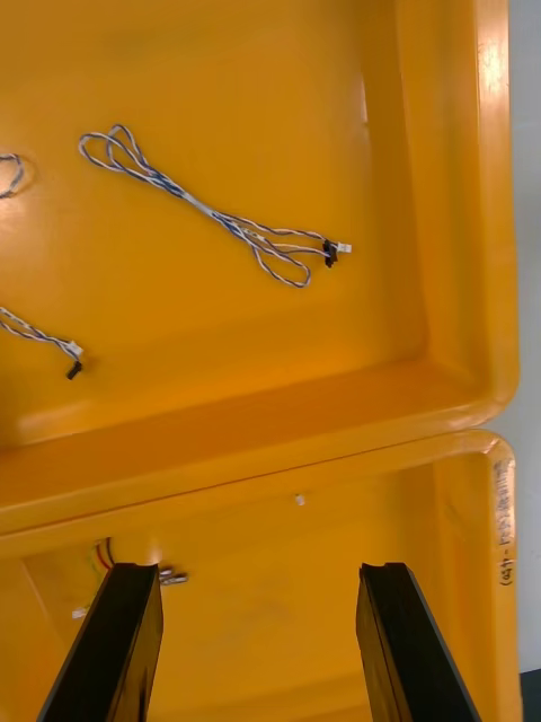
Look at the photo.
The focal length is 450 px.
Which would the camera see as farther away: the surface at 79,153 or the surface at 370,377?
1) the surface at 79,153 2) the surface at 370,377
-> 2)
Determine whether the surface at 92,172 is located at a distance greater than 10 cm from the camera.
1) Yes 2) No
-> 1)
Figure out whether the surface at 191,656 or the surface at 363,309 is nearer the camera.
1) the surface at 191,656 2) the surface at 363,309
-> 2)
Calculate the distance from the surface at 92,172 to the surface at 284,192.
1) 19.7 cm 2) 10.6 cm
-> 2)
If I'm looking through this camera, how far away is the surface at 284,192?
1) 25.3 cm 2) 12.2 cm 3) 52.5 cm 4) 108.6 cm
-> 1)
